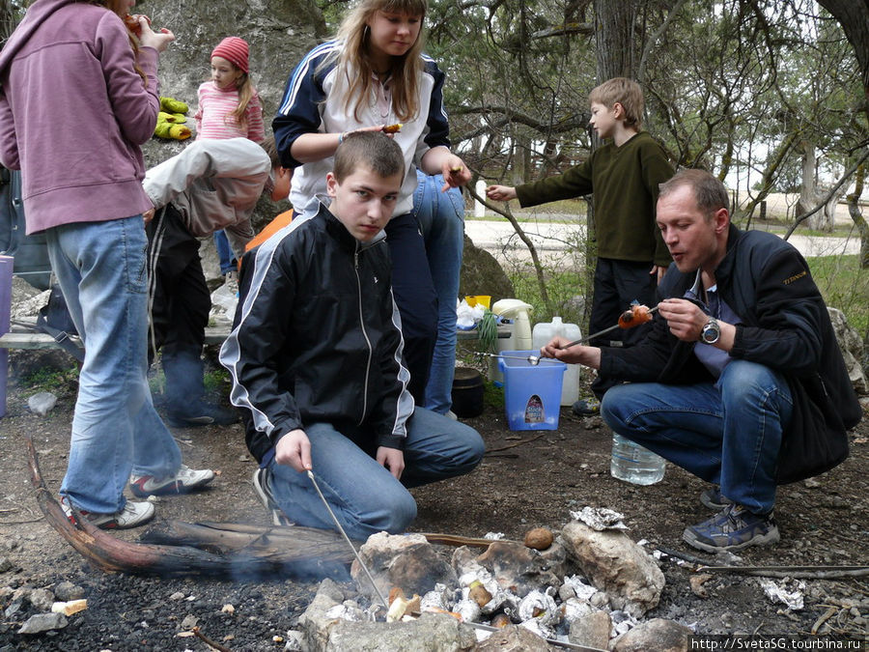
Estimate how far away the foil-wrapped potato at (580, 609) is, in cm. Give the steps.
Edges: (566, 621), (595, 607)
True size ~ 8.9 cm
Size in the image = sqrt((595 - 566)**2 + (621 - 607)**2) = 32 px
Focal length ~ 760 px
Distance from the camera = focal length * true size / size in the image = 760 * 8.9 / 32 = 211.4 cm
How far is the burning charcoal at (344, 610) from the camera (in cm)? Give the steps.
Edges: (325, 615), (368, 617)
True size ~ 11.1 cm
Size in the image = sqrt((368 - 325)**2 + (617 - 615)**2) = 43 px
Distance from the camera = focal length * true size / size in the image = 760 * 11.1 / 43 = 196.2 cm
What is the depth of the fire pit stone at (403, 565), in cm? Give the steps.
Edges: (350, 574), (453, 568)
True size ~ 29.1 cm
Size in the image = sqrt((453 - 350)**2 + (574 - 568)**2) = 103 px
Distance from the camera = focal length * true size / size in the image = 760 * 29.1 / 103 = 214.7 cm
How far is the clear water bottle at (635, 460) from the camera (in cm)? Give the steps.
Edges: (611, 454), (663, 479)
True size ~ 26.9 cm
Size in the image = sqrt((663 - 611)**2 + (479 - 454)**2) = 58 px
Distance from the camera = focal length * true size / size in the image = 760 * 26.9 / 58 = 352.5 cm
